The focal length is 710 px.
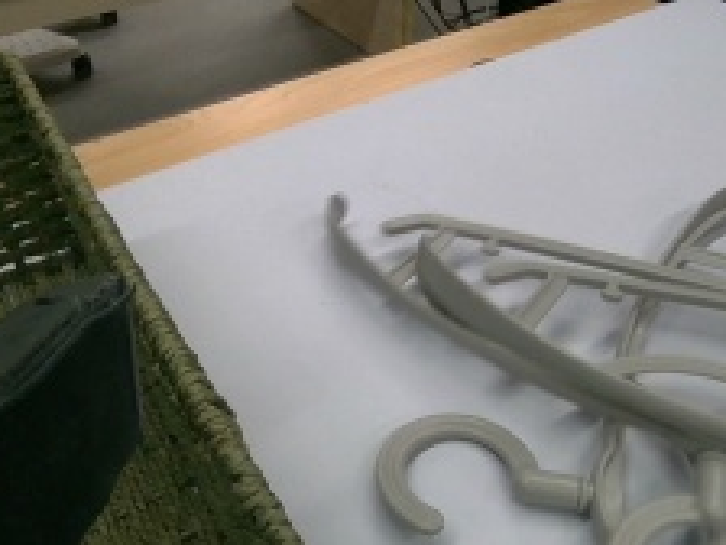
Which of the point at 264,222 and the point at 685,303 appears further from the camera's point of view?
the point at 264,222

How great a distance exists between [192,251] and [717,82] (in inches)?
16.41

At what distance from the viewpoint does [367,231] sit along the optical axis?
15.89 inches

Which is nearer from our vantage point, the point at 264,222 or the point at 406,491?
the point at 406,491

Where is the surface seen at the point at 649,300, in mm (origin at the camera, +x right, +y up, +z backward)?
(146, -14, -353)

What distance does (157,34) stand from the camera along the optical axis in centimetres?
203.8

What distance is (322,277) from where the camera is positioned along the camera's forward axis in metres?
0.374

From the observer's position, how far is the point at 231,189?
434 mm

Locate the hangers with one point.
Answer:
[572,342]

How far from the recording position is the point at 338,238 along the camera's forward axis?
395 mm

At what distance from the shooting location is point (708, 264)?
0.362 meters

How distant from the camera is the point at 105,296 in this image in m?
0.086

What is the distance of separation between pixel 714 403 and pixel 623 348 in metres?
0.045

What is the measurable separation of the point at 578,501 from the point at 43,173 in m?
0.286

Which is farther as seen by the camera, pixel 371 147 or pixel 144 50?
pixel 144 50

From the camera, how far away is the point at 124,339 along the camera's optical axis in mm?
88

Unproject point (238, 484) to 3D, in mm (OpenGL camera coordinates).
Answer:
(-26, -45, -151)

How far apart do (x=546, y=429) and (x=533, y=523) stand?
0.147 feet
